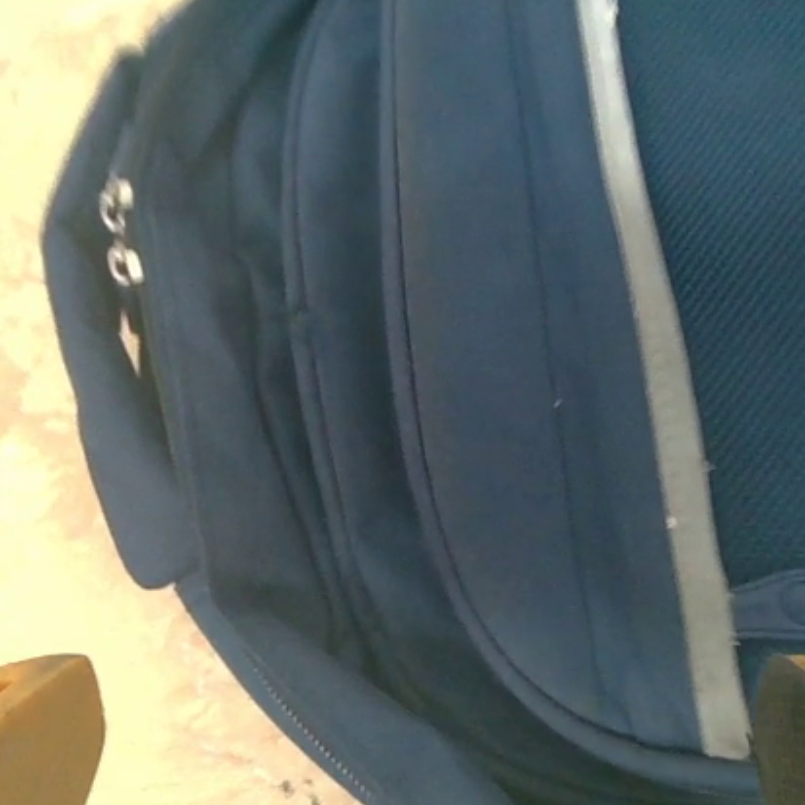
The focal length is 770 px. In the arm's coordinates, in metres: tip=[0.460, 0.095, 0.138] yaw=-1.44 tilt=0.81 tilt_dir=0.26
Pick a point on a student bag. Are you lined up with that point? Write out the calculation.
Student bag: at (546, 381)
Where the gripper would land if lowered straight down: (480, 686)
Gap right in the picture ~ 0.017 m
Gap up in the picture ~ 0.062 m
Picture right, in the arm's axes = (cos(yaw), sin(yaw)) = (cos(-1.44), sin(-1.44)) = (0.130, -0.991)
Picture up, in the arm's axes = (-sin(yaw), cos(yaw)) = (0.991, 0.130)
Move = gap right * picture right + gap up * picture up = 0.017 * (0.130, -0.991) + 0.062 * (0.991, 0.130) = (0.064, -0.009) m
New position = tip + move = (0.460, 0.095) + (0.064, -0.009) = (0.524, 0.086) m
Distance to move = sqrt(0.064**2 + (-0.009)**2) = 0.065 m
Lined up (within 0.02 m)? 0.065 >= 0.02, so no
